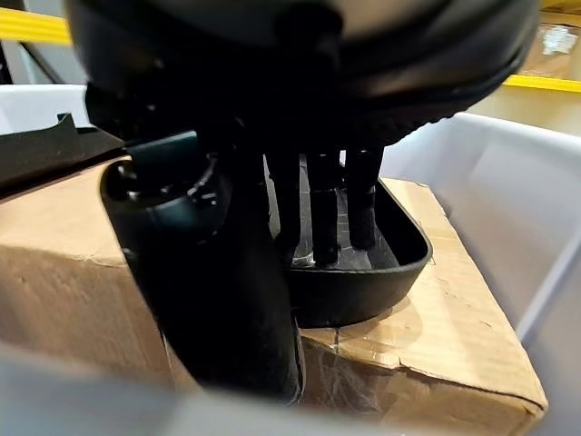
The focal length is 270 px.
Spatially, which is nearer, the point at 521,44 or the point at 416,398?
the point at 521,44

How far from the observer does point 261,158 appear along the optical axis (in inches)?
3.48

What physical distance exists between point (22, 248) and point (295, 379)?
0.173m

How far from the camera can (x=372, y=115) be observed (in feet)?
0.215

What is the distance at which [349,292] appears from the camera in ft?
0.354

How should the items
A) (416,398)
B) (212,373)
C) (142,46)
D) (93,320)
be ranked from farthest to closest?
1. (93,320)
2. (416,398)
3. (212,373)
4. (142,46)

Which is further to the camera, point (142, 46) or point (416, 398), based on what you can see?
point (416, 398)

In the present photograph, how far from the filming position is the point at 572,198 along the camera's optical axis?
0.424 feet

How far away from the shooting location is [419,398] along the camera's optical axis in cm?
10.7

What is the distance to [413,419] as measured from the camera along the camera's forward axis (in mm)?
113

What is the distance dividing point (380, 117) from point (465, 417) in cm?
11.9

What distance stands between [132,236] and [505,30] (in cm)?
8.7

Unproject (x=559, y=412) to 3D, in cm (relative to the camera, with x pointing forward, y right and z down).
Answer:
(12.1, 12.4, 8.5)

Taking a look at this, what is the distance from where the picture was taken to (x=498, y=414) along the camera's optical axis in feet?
0.337

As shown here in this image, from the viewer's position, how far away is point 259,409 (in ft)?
0.305

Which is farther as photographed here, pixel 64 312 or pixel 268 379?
pixel 64 312

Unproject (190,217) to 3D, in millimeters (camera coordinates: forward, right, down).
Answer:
(58, -21, -2)

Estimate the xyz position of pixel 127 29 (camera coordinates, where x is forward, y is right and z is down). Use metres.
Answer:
(0.049, -0.029, -0.036)

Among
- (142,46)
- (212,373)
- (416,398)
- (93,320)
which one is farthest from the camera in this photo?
(93,320)

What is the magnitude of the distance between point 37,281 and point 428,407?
22.2 centimetres

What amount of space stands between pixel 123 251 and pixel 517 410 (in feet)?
0.473

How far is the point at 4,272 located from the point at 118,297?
8.2 cm

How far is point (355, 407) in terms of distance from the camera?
0.126 m
